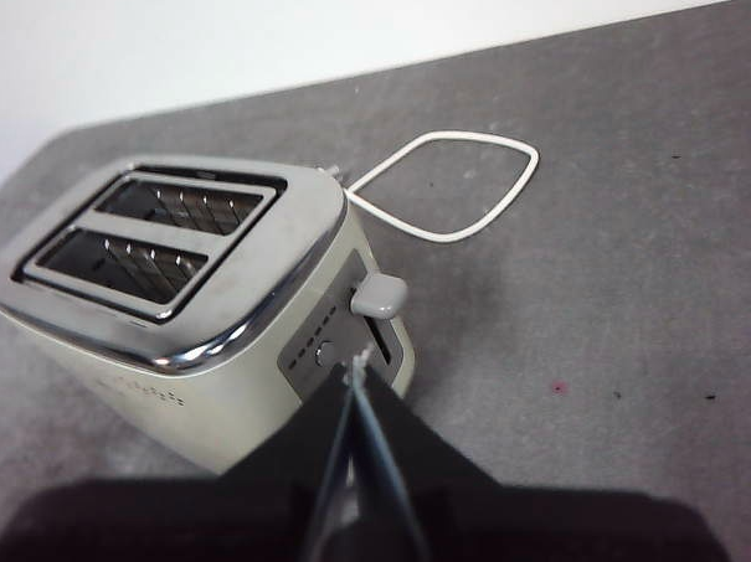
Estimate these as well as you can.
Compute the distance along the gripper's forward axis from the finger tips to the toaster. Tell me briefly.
Something like 5.9 inches.
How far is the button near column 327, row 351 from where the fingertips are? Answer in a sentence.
The button near column 327, row 351 is 7.0 inches away.
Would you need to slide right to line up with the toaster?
nope
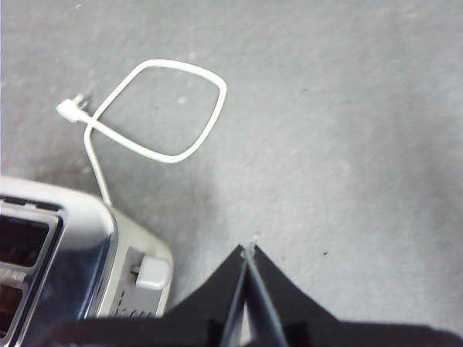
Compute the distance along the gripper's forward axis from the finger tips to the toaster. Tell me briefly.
Something like 4.6 inches.
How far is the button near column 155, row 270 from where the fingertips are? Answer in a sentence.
The button near column 155, row 270 is 7.9 inches away.
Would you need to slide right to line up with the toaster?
nope
